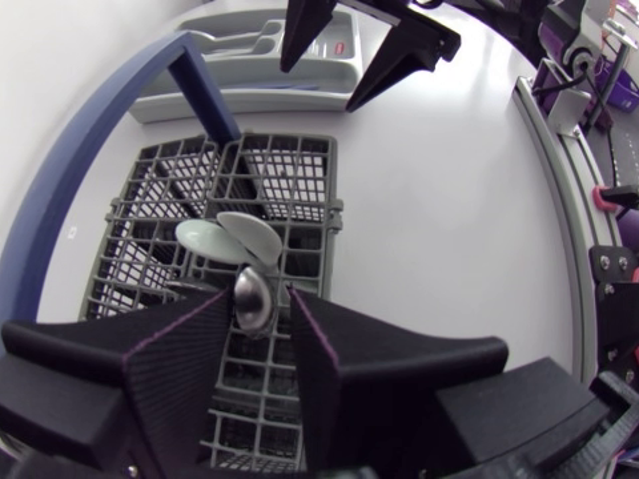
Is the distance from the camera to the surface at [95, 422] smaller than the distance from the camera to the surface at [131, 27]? yes
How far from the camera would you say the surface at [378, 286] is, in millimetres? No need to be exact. 381 mm
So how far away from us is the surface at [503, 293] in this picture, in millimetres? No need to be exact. 367 mm
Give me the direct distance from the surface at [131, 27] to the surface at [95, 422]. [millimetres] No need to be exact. 900 mm
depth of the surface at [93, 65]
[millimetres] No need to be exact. 539 mm
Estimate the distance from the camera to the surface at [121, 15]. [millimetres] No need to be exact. 509 mm
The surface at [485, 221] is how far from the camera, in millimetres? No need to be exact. 408 mm
